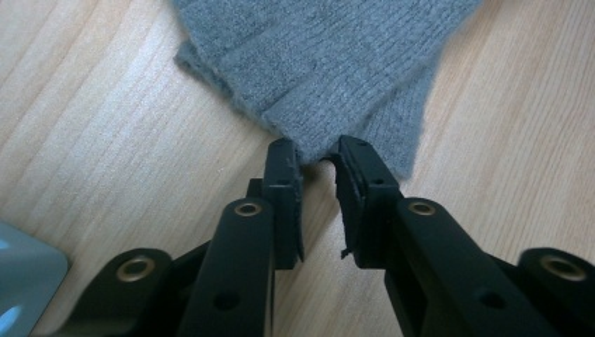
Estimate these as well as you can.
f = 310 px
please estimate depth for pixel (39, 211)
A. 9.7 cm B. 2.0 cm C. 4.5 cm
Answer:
A.
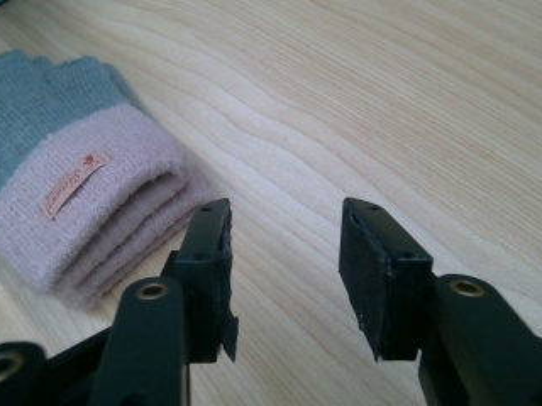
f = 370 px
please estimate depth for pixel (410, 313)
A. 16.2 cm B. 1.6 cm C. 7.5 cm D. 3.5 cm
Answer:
C.
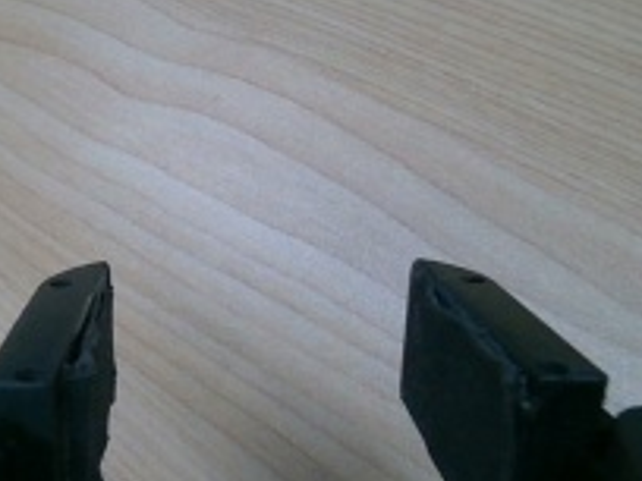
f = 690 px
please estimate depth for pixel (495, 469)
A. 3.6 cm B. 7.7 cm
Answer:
B.
